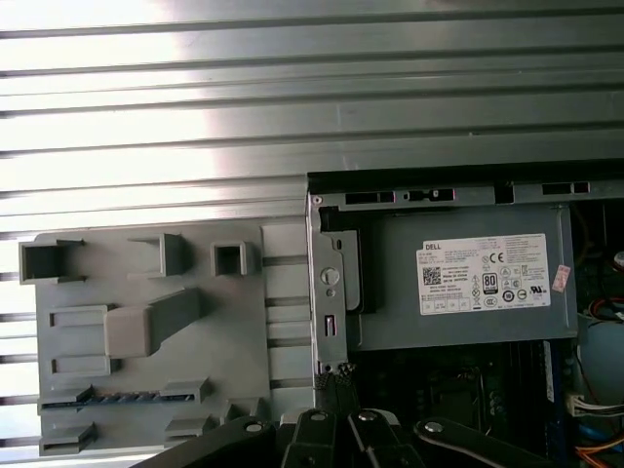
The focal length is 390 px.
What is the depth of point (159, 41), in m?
0.383
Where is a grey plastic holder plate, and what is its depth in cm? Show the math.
Pixel: (219, 348)
Edges: (38, 342), (265, 330)
Size in pixels = √((265 − 38)² + (342 − 330)²) = 227 px
Physical size ≈ 21.7 cm
Distance = focal length × physical size / size in pixels = 390 × 21.7 / 227 = 37.3 cm
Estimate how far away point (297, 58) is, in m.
0.384
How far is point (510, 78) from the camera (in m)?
0.387
